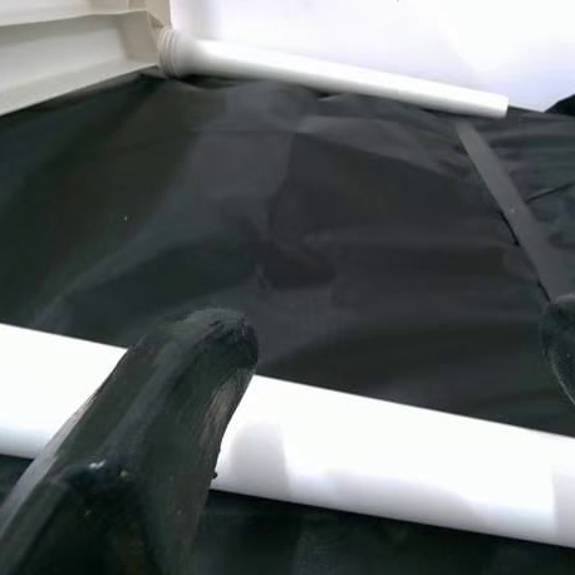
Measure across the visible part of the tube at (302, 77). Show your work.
Actual span: about 37.6 cm
Edge pixels: (159, 49), (495, 117)
Apparent span = sqrt((495 - 159)^2 + (117 - 49)^2) = 343 px
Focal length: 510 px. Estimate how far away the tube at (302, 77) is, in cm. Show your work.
Depth = focal length * actual span / apparent span = 510 * 37.6 / 343 = 55.9 cm
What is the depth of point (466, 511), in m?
0.132
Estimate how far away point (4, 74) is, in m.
0.348
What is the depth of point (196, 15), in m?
0.581
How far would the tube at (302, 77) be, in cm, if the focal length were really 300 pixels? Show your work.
Depth = focal length * actual span / apparent span = 300 * 37.6 / 343 = 32.9 cm
